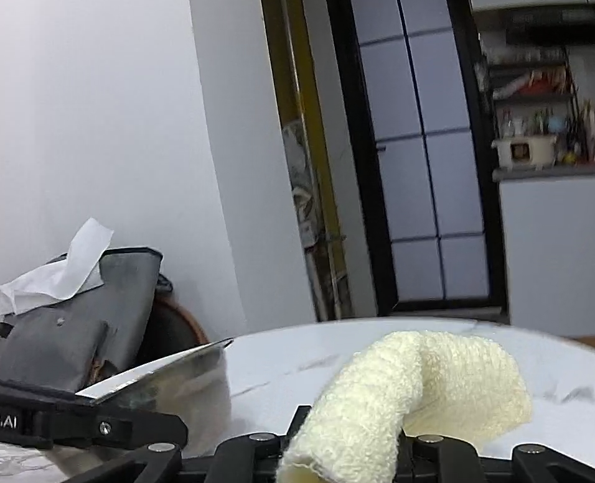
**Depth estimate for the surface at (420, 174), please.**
About 227.8 cm.

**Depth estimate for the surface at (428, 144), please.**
About 223.1 cm.

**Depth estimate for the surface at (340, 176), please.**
About 240.9 cm.

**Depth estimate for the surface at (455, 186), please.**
About 221.3 cm.

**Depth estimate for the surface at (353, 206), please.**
About 240.7 cm.

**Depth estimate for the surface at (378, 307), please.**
About 243.7 cm.

